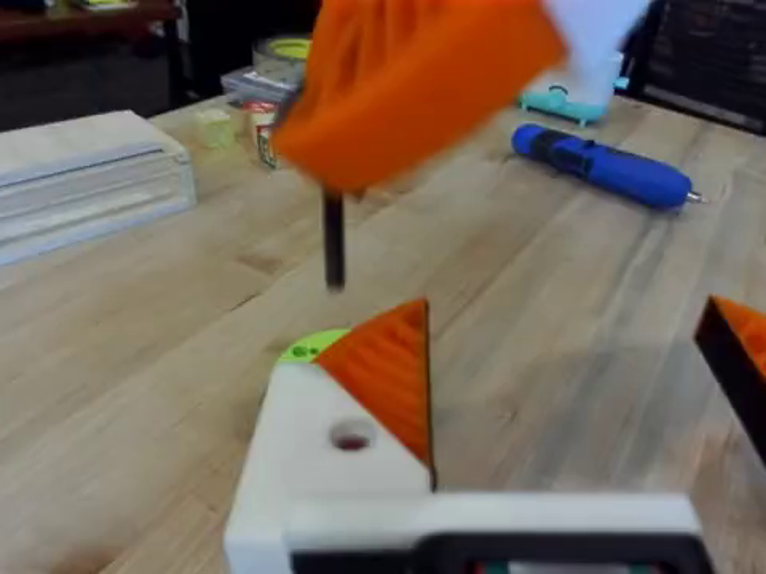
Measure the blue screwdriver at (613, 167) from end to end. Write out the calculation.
Actual span ≈ 22.1 cm
Opposite edges: (516, 130), (701, 202)
Span in pixels = √((701 - 516)² + (202 - 130)²) = 199 px
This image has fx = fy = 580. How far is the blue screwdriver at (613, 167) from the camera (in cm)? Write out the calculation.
Depth = focal length × actual span / span in pixels = 580 × 22.1 / 199 = 64.4 cm
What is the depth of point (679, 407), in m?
0.394
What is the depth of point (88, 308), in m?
0.404
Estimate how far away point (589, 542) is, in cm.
8.6
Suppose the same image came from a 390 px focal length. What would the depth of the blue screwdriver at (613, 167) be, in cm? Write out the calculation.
Depth = focal length × actual span / span in pixels = 390 × 22.1 / 199 = 43.3 cm
